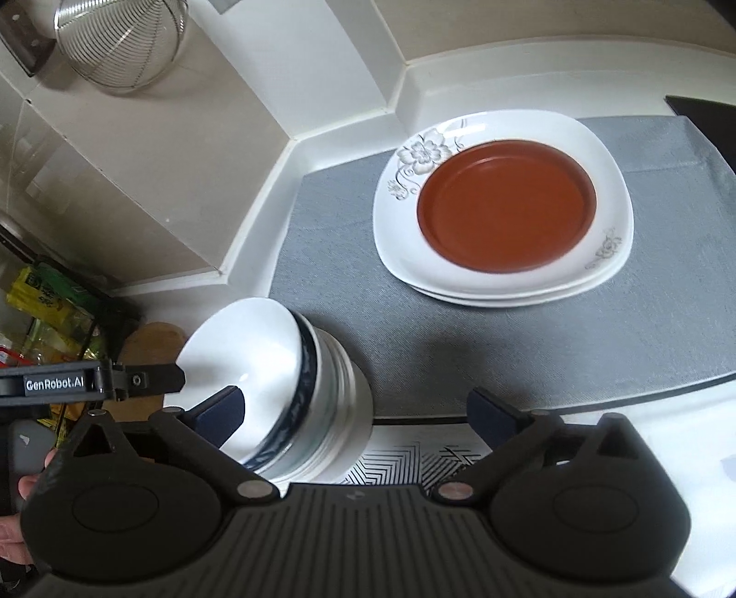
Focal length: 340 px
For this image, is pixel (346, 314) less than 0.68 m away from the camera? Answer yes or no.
Yes.

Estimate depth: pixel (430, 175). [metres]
0.317

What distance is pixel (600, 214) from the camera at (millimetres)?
216

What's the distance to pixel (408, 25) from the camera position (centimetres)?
35.8

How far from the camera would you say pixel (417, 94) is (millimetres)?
427

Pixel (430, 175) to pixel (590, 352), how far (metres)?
0.222

